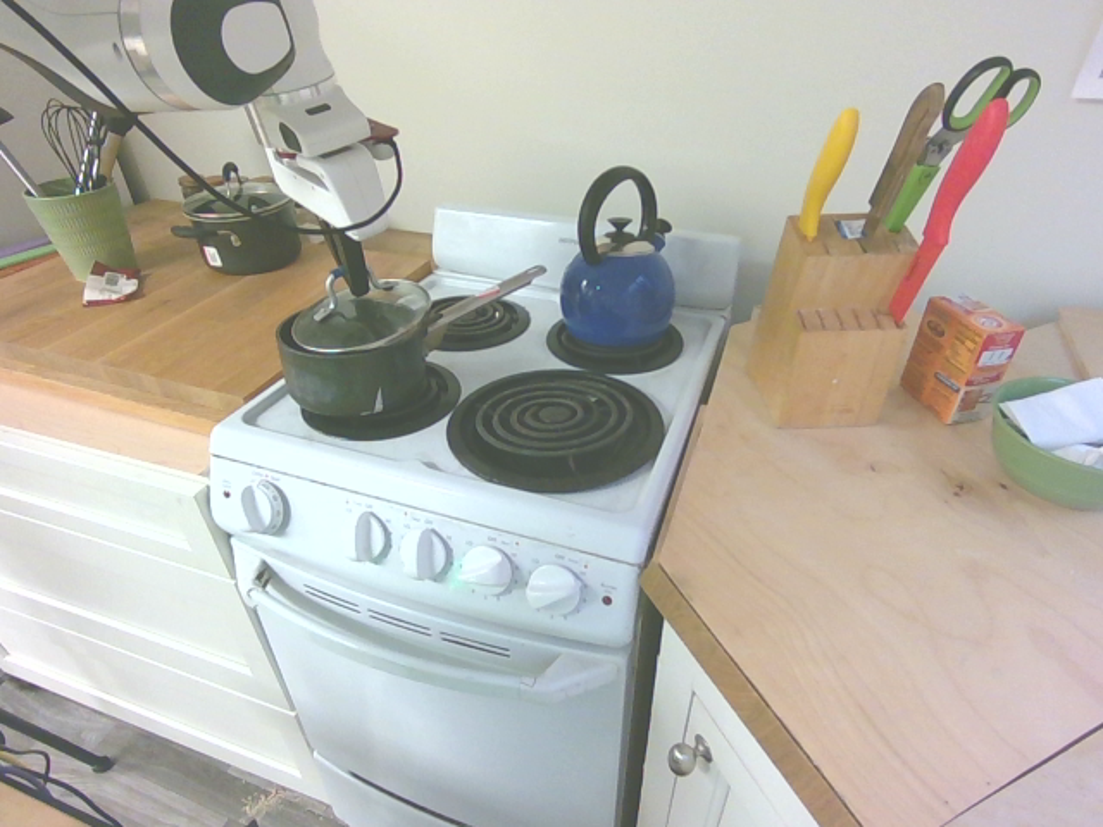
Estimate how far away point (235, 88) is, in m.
0.496
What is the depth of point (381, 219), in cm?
61.0
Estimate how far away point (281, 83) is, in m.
0.563
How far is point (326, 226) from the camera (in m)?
0.687
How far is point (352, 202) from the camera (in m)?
0.588
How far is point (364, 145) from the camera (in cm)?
58.9
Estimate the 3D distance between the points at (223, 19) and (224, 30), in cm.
0.6
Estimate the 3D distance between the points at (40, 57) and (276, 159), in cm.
22.4
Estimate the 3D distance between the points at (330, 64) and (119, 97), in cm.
17.1
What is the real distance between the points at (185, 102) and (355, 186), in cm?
13.8
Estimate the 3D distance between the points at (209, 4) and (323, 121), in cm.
11.9
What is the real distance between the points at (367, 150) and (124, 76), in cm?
18.1
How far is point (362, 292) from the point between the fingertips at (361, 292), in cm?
0.9
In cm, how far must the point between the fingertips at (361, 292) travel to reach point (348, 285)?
1.8
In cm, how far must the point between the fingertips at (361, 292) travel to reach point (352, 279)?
2.7
